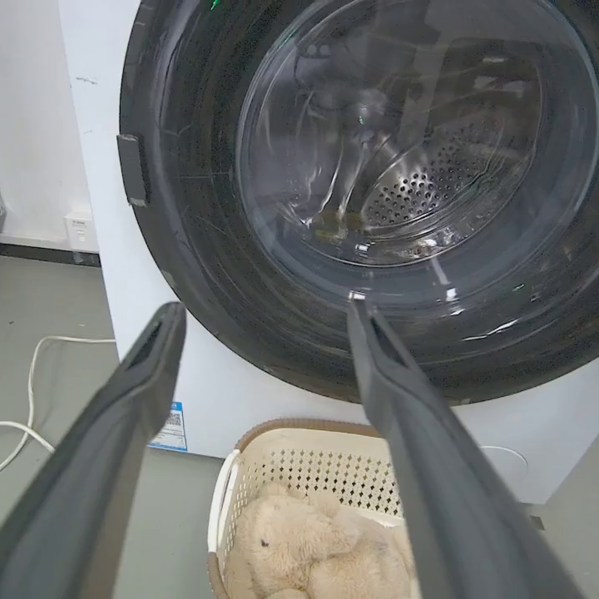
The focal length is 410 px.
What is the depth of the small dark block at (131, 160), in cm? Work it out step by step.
Actual span ≈ 6.2 cm
Edges: (127, 134), (139, 207)
Span in the image = sqrt((139 - 127)^2 + (207 - 134)^2) = 74 px
Distance = focal length * actual span / span in the image = 410 * 6.2 / 74 = 34.4 cm
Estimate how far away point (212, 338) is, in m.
0.484
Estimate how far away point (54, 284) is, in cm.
106.8
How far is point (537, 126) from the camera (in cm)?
35.1
